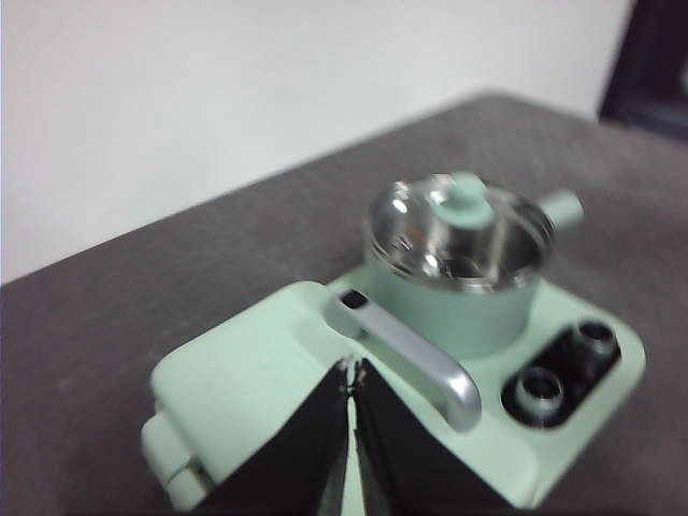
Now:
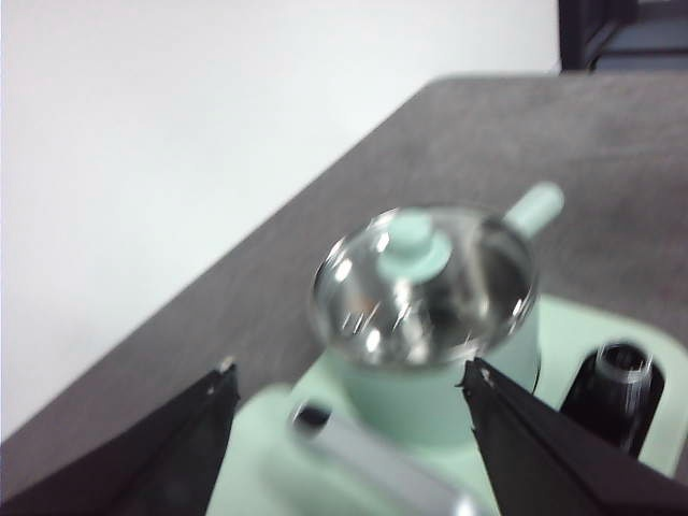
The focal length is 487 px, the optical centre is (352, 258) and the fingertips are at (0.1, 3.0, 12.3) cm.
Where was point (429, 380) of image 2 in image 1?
[448, 295]
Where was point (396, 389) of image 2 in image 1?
[420, 296]
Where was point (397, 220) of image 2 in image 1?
[456, 179]
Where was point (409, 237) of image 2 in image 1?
[465, 191]
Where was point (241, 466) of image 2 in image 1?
[280, 325]
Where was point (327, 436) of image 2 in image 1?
[368, 311]
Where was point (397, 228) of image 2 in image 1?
[458, 181]
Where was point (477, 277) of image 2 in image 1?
[499, 246]
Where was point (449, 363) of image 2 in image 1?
[466, 289]
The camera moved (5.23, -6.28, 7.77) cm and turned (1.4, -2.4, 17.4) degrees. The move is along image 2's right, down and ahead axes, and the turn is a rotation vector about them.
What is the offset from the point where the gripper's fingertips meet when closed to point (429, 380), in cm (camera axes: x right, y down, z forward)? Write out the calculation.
Same point in image 1: (448, 295)
Lens distortion: small
Without the rotation = (448, 295) rotated by (-1.4, 2.4, -17.4) degrees = (478, 273)
Parallax in y = 273 - 380 = -107 px
Pixels from centre = 273 - 258 = 15 px
Depth = (focal length * move down - pixels from centre * move ahead) / parallax = (487 * (-6.28) - 15 * 7.77) / (-107) = (-3058.36 - 116.55) / (-107) = -3174.91 / (-107) = 29.7 cm
Right of the camera = (x - centre x) * depth / focal length = (429 - 352) * 29.7 / 487 = 4.7 cm
Down from the camera = (y - centre y) * depth / focal length = (380 - 258) * 29.7 / 487 = 7.4 cm
Offset = (right, down, depth) - fingertips = (4.7, 7.4, 29.7) - (0.1, 3.0, 12.3) = (4.6, 4.4, 17.4) cm
Between the fingers? no
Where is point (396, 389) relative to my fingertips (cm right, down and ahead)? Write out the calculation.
Same point in image 1: (420, 296)
Lens distortion: small
Without the rotation = (420, 296) rotated by (-1.4, 2.4, -17.4) degrees = (451, 283)
Parallax in y = 283 - 389 = -106 px
Pixels from centre = 283 - 258 = 25 px
Depth = (focal length * move down - pixels from centre * move ahead) / parallax = (487 * (-6.28) - 25 * 7.77) / (-106) = (-3058.36 - 194.25) / (-106) = -3252.61 / (-106) = 30.7 cm
Right of the camera = (x - centre x) * depth / focal length = (396 - 352) * 30.7 / 487 = 2.8 cm
Down from the camera = (y - centre y) * depth / focal length = (389 - 258) * 30.7 / 487 = 8.3 cm
Offset = (right, down, depth) - fingertips = (2.8, 8.3, 30.7) - (0.1, 3.0, 12.3) = (2.7, 5.3, 18.4) cm
Between the fingers? no
